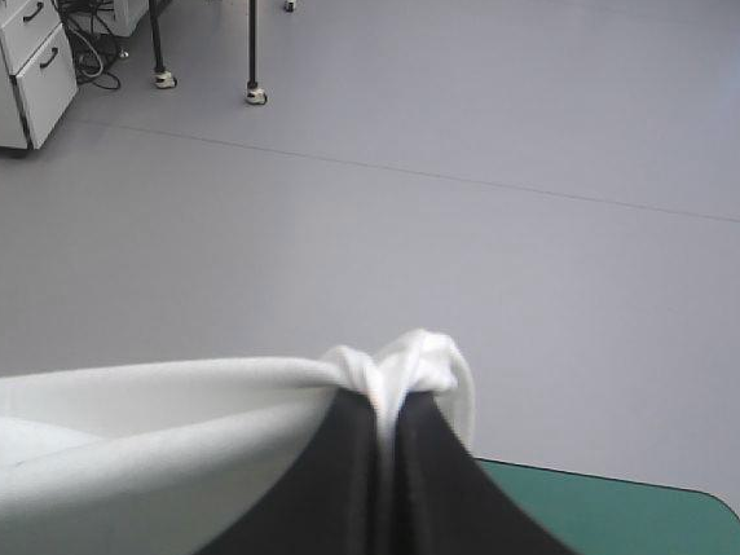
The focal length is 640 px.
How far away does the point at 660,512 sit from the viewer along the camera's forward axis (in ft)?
1.783

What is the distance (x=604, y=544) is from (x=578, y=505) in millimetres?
34

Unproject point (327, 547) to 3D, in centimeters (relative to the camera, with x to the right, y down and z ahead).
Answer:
(-0.4, 2.8, 6.8)

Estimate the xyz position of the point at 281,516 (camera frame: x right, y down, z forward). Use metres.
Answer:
(-0.010, 0.028, 0.075)

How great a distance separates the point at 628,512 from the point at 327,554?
1.795 feet

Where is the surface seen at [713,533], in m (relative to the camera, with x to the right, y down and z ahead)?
(0.283, 0.211, 0.536)

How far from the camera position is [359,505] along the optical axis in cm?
8.0

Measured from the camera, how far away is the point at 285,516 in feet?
0.247

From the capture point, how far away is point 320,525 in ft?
0.240

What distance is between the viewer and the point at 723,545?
1.738ft

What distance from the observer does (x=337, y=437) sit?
0.095 m

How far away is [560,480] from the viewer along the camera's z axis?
553mm

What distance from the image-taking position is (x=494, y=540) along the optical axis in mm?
70

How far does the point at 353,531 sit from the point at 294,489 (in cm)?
1.2

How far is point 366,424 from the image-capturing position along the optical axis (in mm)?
100
